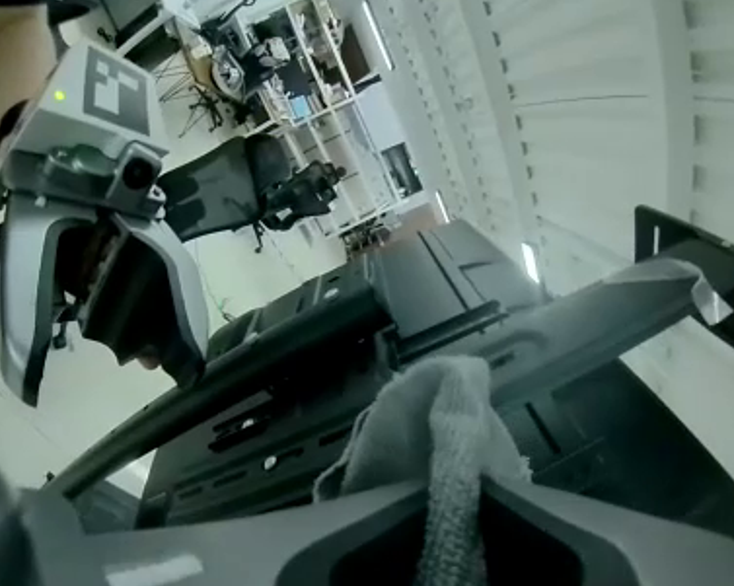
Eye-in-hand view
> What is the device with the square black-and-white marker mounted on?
It is mounted on top of a grey gripper at the left.
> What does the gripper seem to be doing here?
It seems to be handling a cloth against a dark surface, perhaps to wipe it.
> Give me the depth of the surface at (x=240, y=273). A rough figure will do.
3138 millimeters.
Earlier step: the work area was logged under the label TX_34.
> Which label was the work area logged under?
TX_34
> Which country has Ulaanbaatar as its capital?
Mongolia
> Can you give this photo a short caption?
Gripper view of a tilted workshop
